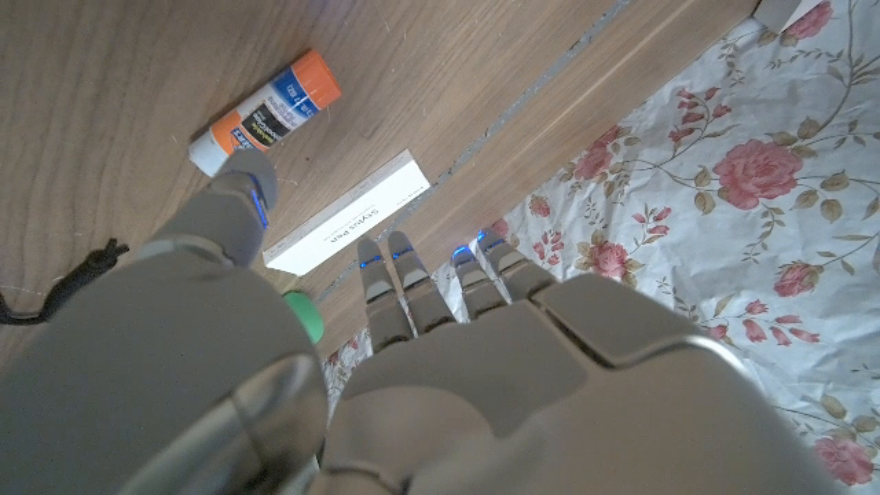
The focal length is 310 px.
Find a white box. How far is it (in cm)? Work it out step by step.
Location: (392, 186)
Edge pixels: (277, 268), (418, 168)
Size in pixels = √((418 − 277)² + (268 − 168)²) = 173 px
True size ≈ 18.2 cm
Distance = focal length × true size ÷ size in pixels = 310 × 18.2 ÷ 173 = 32.6 cm
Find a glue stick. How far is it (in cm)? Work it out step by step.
Location: (300, 90)
Edge pixels: (198, 166), (329, 70)
Size in pixels = √((329 − 198)² + (166 − 70)²) = 162 px
True size ≈ 10.0 cm
Distance = focal length × true size ÷ size in pixels = 310 × 10.0 ÷ 162 = 19.1 cm
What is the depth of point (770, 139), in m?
0.393
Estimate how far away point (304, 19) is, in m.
0.173
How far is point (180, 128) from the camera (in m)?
0.188
